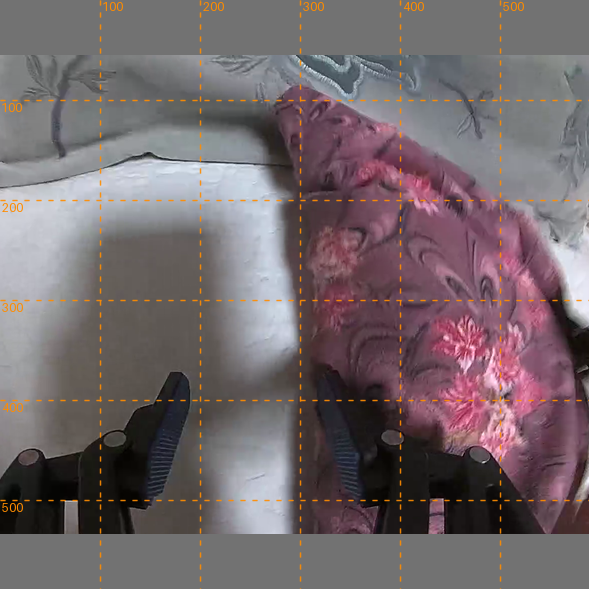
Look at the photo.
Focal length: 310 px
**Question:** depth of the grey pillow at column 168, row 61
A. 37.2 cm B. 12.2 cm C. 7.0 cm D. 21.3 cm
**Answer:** B.

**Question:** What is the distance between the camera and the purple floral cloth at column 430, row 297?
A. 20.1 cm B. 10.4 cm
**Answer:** B.

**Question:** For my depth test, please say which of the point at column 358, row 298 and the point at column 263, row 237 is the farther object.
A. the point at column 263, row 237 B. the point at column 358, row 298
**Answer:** A.

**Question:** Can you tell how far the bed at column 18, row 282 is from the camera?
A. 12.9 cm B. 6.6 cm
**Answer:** A.

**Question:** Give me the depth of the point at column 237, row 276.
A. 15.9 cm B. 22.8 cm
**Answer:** A.

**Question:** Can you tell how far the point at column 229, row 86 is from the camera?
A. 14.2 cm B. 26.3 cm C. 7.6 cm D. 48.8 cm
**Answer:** A.

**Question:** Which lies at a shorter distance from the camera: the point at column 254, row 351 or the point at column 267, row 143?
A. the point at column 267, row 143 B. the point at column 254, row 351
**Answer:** B.

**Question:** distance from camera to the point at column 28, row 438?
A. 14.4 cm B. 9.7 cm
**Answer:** B.

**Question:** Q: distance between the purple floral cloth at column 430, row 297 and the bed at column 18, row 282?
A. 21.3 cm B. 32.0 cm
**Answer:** A.

